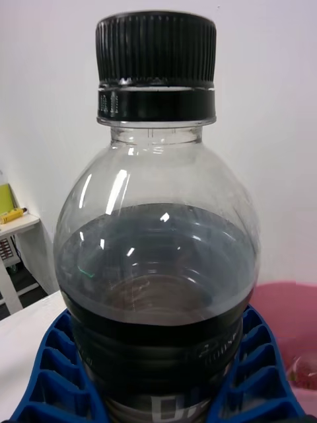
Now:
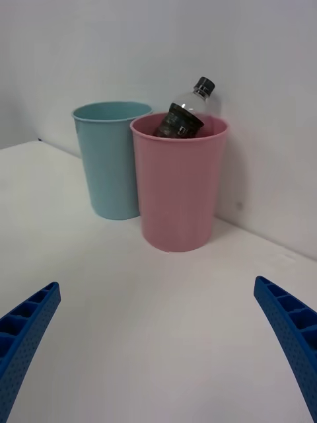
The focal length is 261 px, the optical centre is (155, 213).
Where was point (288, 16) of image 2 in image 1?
out of view
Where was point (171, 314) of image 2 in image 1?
out of view
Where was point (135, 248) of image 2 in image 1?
out of view
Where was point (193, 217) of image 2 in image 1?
out of view
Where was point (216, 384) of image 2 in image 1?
out of view
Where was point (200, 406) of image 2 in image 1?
out of view
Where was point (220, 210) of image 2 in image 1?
out of view
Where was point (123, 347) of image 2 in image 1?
out of view
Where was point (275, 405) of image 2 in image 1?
out of view
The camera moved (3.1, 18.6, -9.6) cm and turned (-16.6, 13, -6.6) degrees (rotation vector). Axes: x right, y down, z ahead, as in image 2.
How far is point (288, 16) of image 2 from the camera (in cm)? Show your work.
Match in image 1: out of view, so can't triangulate
Estimated depth: about 35.6 cm
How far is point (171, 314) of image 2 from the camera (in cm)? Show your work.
Match in image 1: out of view, so can't triangulate
Estimated depth: about 38.8 cm
